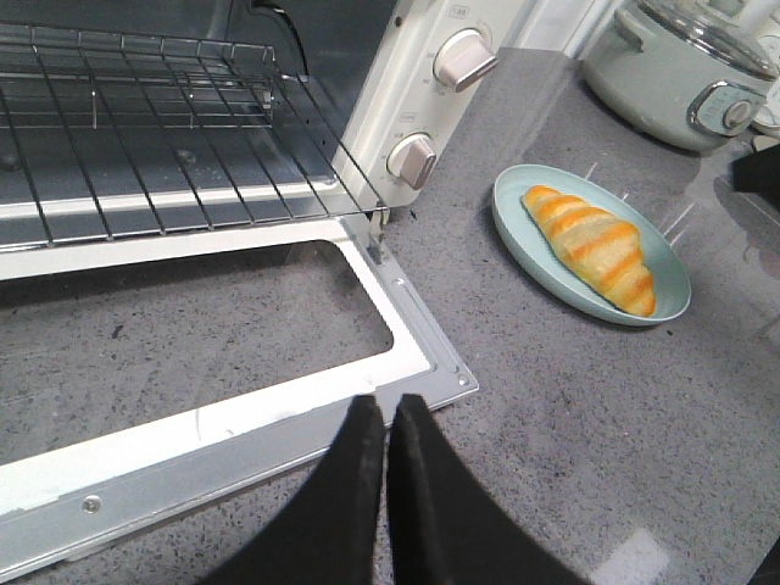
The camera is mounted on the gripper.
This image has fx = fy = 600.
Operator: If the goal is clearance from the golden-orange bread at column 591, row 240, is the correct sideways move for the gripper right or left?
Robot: Left.
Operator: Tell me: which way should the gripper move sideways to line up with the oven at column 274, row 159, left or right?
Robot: Left.
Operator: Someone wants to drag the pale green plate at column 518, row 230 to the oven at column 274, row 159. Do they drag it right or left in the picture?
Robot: Left.
